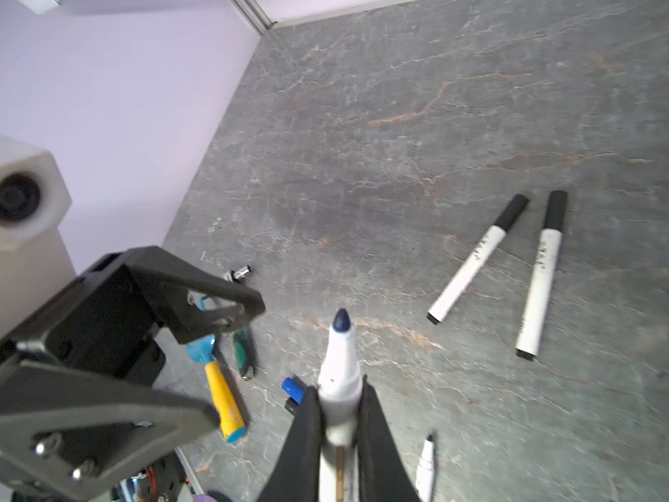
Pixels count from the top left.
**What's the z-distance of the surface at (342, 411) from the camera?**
About 8 centimeters.

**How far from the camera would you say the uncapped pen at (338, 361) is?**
About 8 centimeters.

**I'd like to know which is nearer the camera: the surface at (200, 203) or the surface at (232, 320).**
The surface at (232, 320).

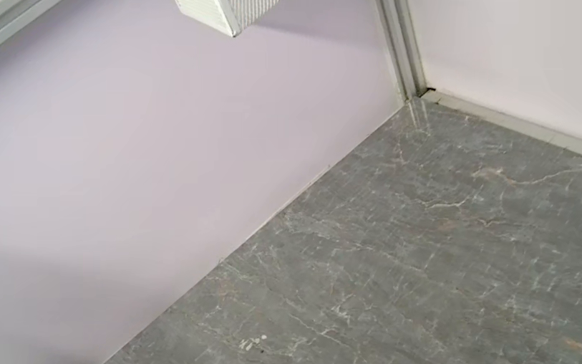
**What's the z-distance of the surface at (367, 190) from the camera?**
About 68 centimeters.

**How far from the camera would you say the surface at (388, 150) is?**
About 72 centimeters.

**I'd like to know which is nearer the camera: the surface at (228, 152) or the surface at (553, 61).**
The surface at (553, 61).

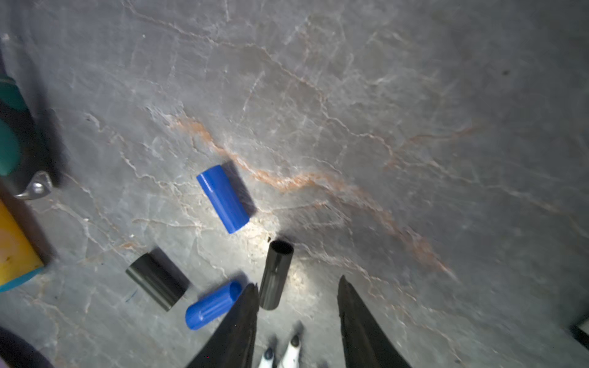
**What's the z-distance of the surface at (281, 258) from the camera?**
About 11 centimeters.

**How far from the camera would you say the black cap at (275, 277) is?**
About 11 centimeters.

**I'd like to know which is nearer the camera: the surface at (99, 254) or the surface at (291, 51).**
The surface at (291, 51).

